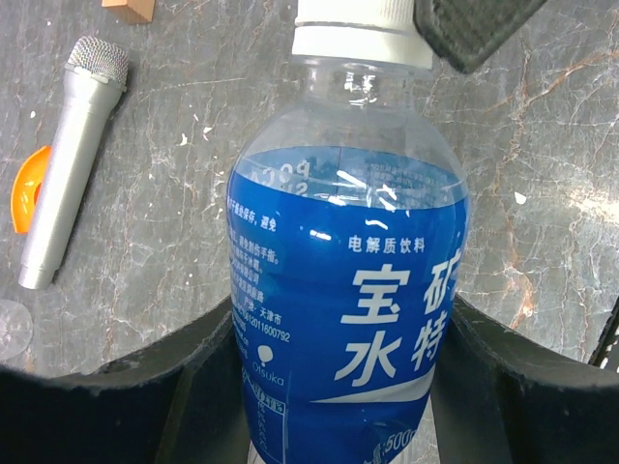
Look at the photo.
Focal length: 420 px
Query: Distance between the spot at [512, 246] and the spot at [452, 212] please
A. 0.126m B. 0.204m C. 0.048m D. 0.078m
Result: B
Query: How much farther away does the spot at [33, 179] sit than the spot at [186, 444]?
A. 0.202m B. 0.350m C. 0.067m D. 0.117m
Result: B
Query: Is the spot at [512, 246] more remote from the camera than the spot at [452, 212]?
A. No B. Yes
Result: B
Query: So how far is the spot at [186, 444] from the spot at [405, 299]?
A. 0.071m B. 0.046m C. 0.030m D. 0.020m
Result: B
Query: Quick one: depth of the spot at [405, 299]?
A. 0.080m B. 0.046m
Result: A
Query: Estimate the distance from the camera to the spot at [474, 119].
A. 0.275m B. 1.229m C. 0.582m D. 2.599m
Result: A
